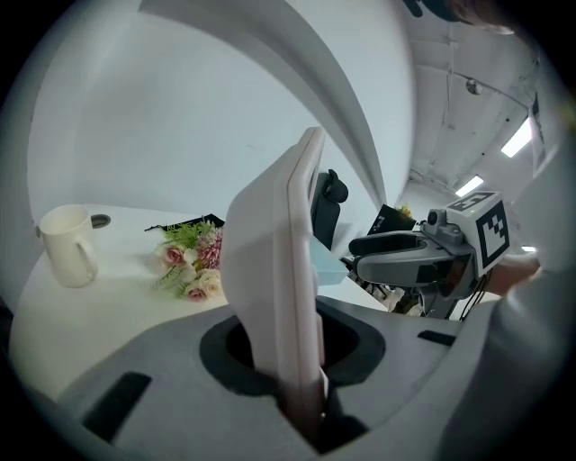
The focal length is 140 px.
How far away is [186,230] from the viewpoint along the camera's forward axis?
0.19 metres

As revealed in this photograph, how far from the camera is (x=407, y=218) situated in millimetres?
990

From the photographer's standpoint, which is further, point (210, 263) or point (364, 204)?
point (364, 204)

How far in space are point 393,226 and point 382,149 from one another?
693 millimetres

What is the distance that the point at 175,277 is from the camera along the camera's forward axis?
16.6 cm

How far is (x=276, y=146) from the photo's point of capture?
0.53 metres

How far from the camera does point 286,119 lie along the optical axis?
1.594 ft

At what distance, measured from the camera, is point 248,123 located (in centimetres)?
41.0

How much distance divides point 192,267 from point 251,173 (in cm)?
45.6

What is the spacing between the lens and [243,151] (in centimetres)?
45.7

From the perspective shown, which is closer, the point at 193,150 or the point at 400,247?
the point at 400,247

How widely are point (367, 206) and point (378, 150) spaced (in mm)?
1299

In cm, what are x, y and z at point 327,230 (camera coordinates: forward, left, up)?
(95.4, -27.9, -2.3)

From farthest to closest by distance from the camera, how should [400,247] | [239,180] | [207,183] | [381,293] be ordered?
1. [381,293]
2. [239,180]
3. [207,183]
4. [400,247]

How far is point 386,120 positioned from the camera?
2.339 feet

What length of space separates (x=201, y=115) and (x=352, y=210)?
1.63 metres

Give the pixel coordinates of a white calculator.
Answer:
(280, 297)

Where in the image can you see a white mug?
(68, 243)

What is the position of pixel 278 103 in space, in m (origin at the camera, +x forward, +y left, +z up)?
(0.425, 0.039, 0.490)
